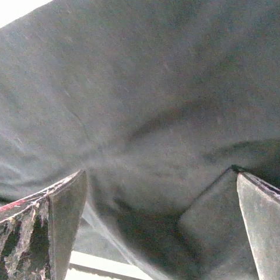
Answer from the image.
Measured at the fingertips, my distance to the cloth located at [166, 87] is 0.051 metres.
